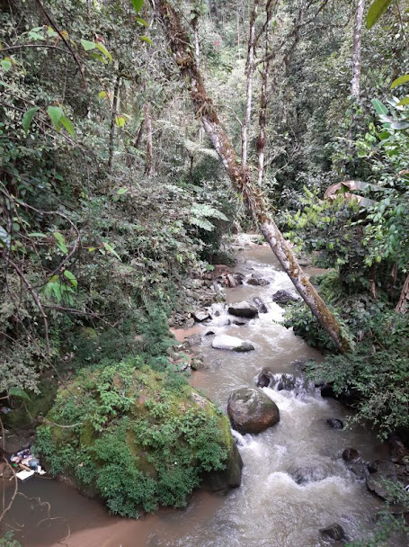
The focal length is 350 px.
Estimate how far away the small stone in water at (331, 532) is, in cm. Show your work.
Edge pixels: (320, 532), (344, 532)
Physical size ≈ 28.5 cm
Size in the image = 344 − 320 = 24 px
Depth = focal length × physical size ÷ size in the image = 350 × 28.5 ÷ 24 = 415.6 cm
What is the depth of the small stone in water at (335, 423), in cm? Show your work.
Edge pixels: (326, 422), (343, 425)
Physical size ≈ 29.2 cm
Size in the image = √((343 − 326)² + (425 − 422)²) = 17 px
Depth = focal length × physical size ÷ size in the image = 350 × 29.2 ÷ 17 = 601.2 cm
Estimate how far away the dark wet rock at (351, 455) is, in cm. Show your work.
Edge pixels: (341, 455), (359, 455)
Physical size ≈ 25.8 cm
Size in the image = 359 − 341 = 18 px
Depth = focal length × physical size ÷ size in the image = 350 × 25.8 ÷ 18 = 501.7 cm
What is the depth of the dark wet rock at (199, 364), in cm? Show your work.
Edge pixels: (190, 366), (208, 366)
Physical size ≈ 37.3 cm
Size in the image = 208 − 190 = 18 px
Depth = focal length × physical size ÷ size in the image = 350 × 37.3 ÷ 18 = 725.3 cm
